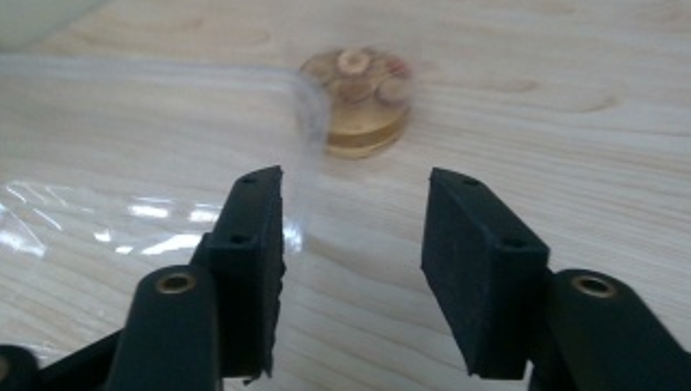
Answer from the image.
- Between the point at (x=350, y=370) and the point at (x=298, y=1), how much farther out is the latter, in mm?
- approx. 101mm
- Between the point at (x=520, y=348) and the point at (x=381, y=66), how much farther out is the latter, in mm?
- approx. 127mm
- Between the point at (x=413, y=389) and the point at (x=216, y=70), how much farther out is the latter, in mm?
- approx. 79mm
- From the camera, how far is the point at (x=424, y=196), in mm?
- approx. 194mm
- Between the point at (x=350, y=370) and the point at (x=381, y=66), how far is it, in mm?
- approx. 125mm
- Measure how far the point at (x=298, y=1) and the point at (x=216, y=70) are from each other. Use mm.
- approx. 66mm
